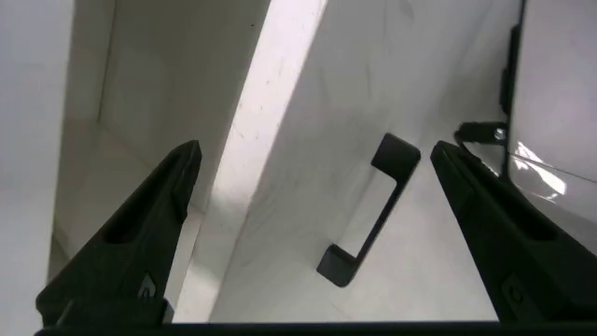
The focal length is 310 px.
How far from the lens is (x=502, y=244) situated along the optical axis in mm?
85

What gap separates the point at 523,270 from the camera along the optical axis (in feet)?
0.253

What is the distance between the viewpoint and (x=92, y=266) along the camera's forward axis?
0.069 metres

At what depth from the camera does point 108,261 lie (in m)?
0.071

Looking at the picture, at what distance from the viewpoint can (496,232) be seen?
87 mm
